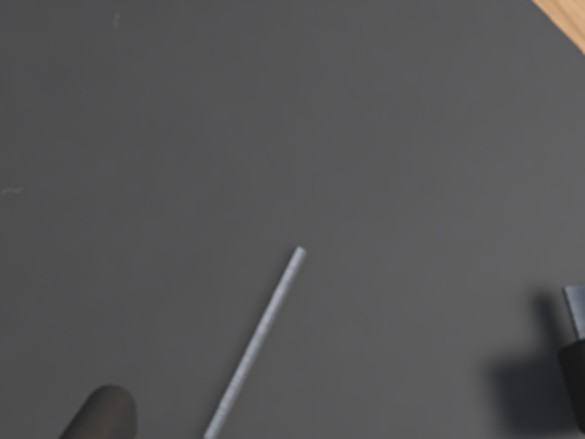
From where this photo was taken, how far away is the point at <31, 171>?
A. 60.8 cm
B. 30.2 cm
B
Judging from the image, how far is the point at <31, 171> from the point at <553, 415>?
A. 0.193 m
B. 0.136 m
A
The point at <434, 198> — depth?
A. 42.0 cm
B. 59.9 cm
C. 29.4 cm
C
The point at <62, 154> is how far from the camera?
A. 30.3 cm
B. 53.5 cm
A
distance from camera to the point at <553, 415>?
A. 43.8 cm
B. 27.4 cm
B
